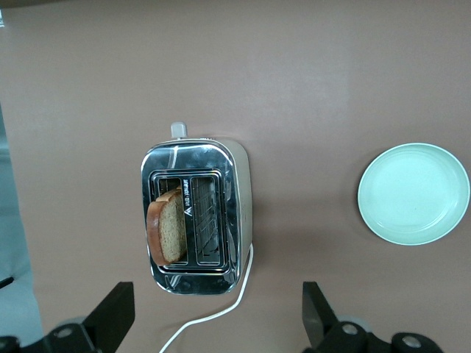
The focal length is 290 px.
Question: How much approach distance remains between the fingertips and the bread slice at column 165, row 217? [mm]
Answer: Close to 254 mm.

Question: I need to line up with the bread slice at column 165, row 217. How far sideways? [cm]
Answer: It's 9.5 cm to the left.

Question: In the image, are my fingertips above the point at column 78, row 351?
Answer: Yes.

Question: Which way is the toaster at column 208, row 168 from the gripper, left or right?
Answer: I'm going with left.

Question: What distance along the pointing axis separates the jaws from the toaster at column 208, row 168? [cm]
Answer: About 26.2 cm.

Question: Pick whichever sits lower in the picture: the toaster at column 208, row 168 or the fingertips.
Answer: In the picture, the fingertips appear lower than the toaster at column 208, row 168.

